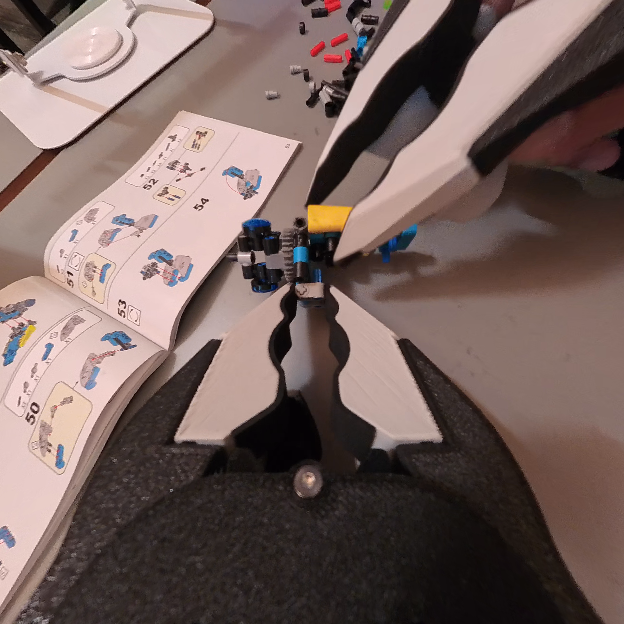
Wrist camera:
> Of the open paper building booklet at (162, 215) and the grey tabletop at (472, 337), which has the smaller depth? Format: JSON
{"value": "grey tabletop"}
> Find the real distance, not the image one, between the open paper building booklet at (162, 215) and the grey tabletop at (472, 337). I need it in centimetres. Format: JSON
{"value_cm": 22.4}
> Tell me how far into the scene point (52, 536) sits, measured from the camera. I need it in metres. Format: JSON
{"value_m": 0.145}
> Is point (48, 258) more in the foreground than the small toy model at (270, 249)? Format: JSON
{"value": false}
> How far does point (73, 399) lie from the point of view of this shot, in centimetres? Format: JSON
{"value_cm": 14.5}
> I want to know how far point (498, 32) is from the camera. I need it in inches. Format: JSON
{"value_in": 3.0}
